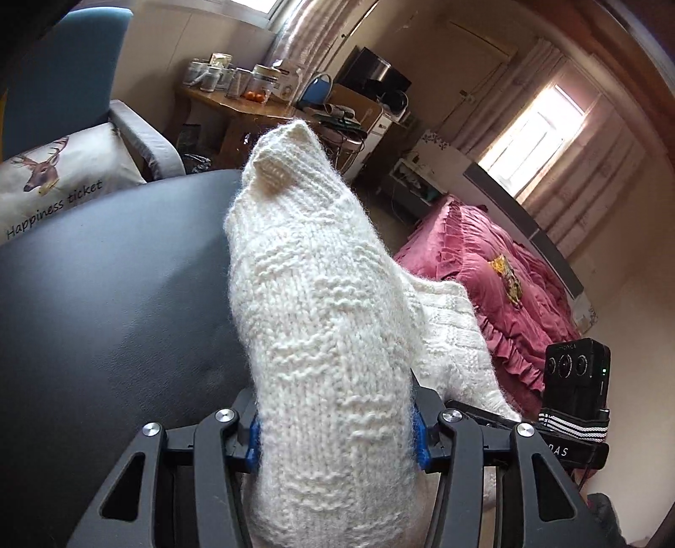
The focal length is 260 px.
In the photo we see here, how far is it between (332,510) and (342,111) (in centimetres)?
171.4

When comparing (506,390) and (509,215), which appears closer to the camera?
(506,390)

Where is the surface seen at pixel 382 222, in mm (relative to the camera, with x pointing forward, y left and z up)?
(2064, -379, 596)

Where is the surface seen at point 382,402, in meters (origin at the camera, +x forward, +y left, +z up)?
(0.082, -0.016, -0.036)

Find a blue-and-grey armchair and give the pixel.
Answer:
(139,130)

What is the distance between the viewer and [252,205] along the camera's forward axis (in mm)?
115

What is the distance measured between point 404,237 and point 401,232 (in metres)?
0.056

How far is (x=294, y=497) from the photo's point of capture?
0.064 metres

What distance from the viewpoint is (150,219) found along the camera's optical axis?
266mm

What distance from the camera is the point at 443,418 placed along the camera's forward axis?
3.06 inches

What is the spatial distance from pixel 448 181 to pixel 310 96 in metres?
1.591

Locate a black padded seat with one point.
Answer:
(105, 295)

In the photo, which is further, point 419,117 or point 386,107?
point 419,117

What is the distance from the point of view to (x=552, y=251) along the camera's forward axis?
1.973m

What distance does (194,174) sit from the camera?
373 mm

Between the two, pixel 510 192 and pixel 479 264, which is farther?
pixel 510 192

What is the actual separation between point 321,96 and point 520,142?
6.391 feet

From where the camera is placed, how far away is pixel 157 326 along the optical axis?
0.201 metres

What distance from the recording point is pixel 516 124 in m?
1.650
